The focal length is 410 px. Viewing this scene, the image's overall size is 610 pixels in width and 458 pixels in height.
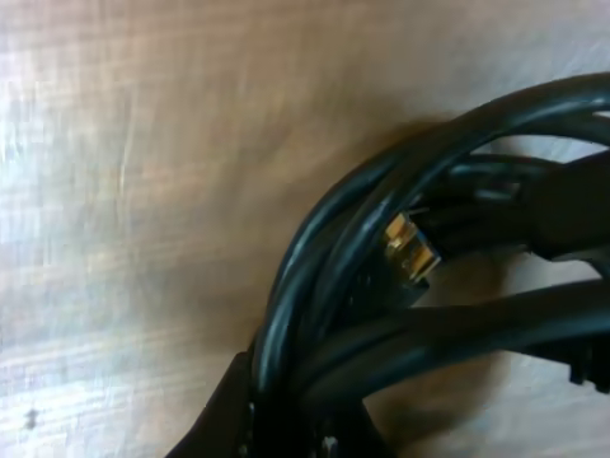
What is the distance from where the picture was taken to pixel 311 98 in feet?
0.300

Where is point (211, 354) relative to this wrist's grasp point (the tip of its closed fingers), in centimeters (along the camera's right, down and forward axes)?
(-1.8, -0.3, 0.7)

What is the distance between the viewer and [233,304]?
0.327 ft

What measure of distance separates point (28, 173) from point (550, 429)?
0.156 meters

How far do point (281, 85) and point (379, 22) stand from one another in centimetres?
2.5

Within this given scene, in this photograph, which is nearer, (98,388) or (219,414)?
(219,414)

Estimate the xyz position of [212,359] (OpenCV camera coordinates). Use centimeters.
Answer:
(-2.3, 3.3, 10.2)

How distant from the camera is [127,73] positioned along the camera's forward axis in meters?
0.084

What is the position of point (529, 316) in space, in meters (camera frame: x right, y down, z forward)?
(0.036, 0.014, 0.067)

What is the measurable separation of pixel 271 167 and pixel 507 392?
0.304 feet

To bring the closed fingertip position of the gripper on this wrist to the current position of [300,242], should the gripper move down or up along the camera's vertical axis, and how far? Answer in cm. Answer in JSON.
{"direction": "up", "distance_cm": 3.1}

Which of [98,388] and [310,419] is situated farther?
[98,388]

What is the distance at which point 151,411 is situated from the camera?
0.338 ft

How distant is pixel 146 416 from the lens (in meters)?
0.103

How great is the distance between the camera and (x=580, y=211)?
76 mm

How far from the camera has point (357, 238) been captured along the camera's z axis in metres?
0.082

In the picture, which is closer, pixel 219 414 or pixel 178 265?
pixel 219 414

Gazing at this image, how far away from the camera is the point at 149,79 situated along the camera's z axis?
0.279ft

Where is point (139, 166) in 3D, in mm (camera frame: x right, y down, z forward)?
(-36, -14, 89)

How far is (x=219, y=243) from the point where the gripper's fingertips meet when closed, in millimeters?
34

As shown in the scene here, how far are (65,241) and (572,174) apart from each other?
0.105 m

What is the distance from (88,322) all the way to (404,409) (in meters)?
0.086

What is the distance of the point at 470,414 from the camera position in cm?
11.9

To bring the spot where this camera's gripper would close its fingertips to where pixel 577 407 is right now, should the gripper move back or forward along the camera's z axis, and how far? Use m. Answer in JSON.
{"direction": "forward", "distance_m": 0.029}
